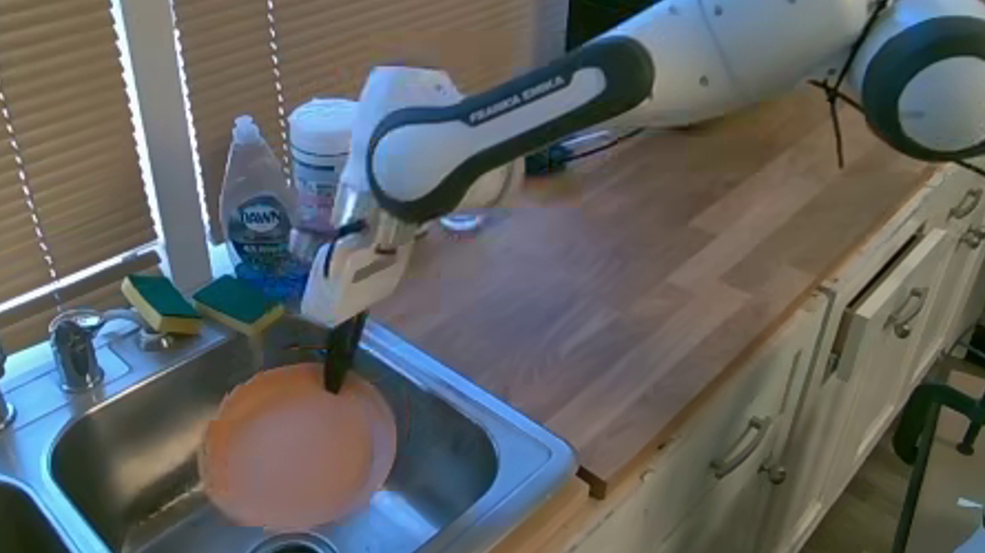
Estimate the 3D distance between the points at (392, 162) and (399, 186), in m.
0.022
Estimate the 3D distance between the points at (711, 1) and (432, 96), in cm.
27.3
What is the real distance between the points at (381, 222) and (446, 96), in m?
0.139
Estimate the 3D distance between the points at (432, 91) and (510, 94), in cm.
14.4
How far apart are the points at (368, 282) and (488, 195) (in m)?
0.172
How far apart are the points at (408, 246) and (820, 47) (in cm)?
47.4
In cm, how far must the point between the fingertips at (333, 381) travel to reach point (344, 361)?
3.5
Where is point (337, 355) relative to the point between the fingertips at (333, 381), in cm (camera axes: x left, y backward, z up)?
-0.6, 2.0, 3.2
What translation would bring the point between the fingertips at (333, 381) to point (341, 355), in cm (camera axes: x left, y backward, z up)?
-1.1, 2.2, 3.2
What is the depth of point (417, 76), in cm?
86.1
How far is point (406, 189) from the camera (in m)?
0.761
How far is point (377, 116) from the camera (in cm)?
86.8
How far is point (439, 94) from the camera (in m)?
0.864
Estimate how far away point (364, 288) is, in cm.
90.6
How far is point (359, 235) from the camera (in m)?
0.887
